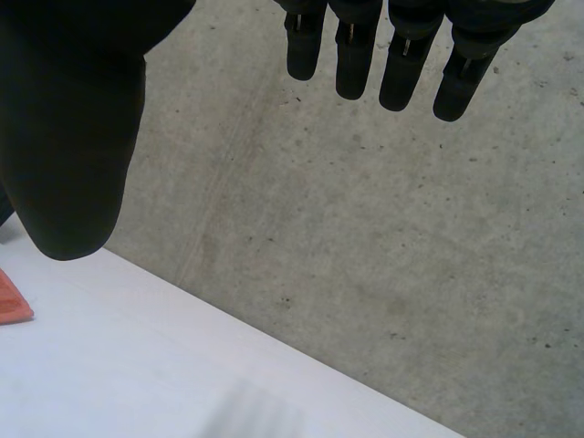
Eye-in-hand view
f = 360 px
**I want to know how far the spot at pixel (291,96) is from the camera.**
Estimated at 26.1 inches.

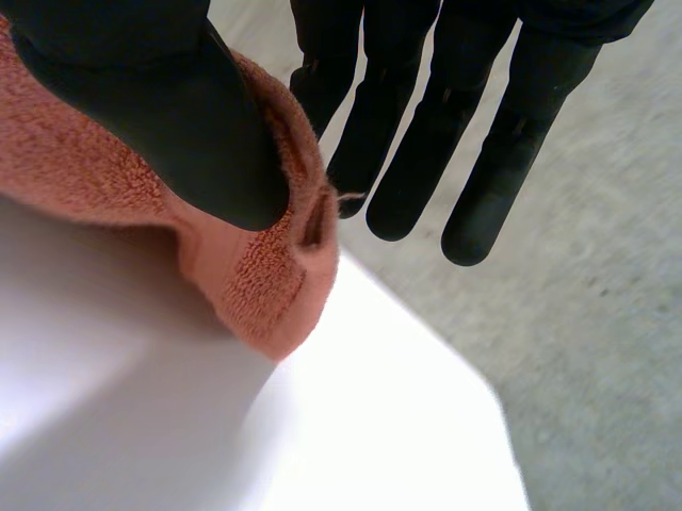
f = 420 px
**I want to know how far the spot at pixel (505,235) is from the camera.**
Estimated at 23.2 inches.

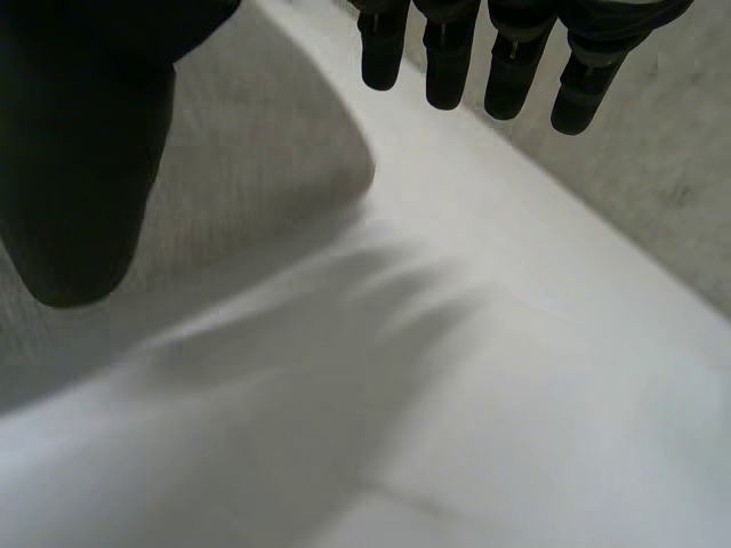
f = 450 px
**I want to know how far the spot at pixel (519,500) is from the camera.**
Estimated at 6.9 inches.

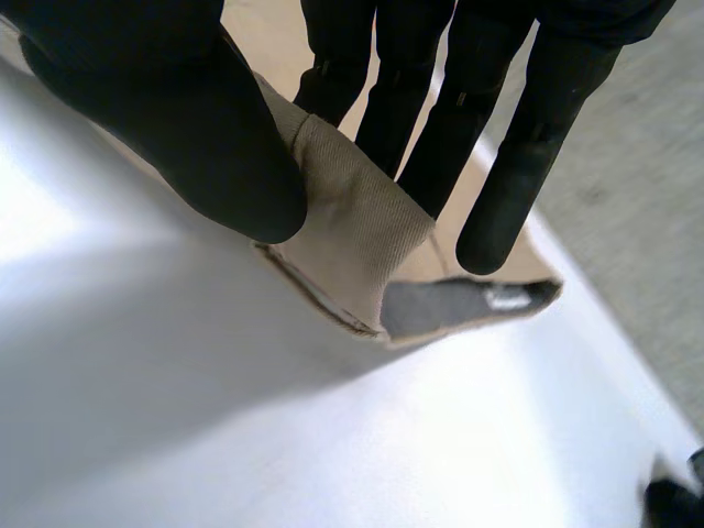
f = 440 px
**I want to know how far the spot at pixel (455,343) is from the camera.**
Estimated at 11.0 inches.

